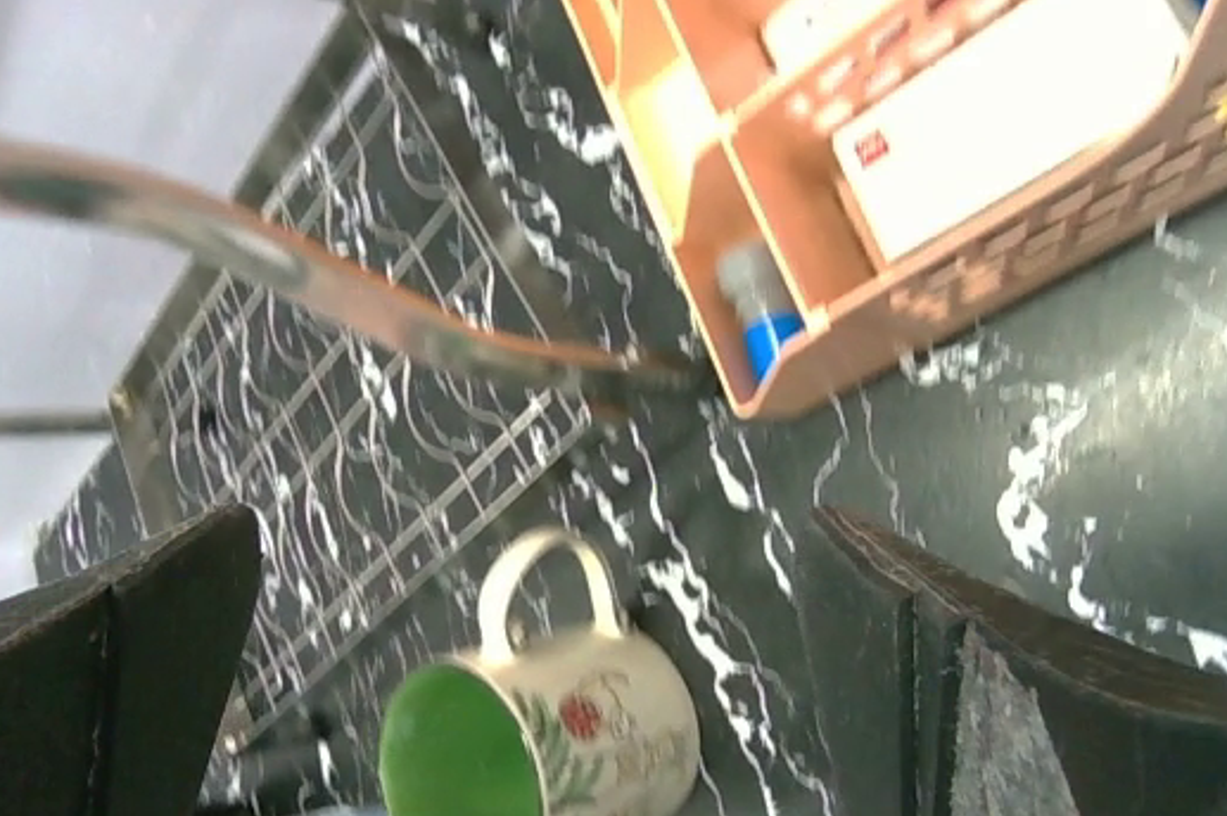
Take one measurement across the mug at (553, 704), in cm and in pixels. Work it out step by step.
Actual size: about 13.9 cm
Edge pixels: (390, 814), (648, 641)
Size in pixels = sqrt((648 - 390)^2 + (814 - 641)^2) = 311 px
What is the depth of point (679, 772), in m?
0.43
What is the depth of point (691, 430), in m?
0.44
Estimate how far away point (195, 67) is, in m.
0.57
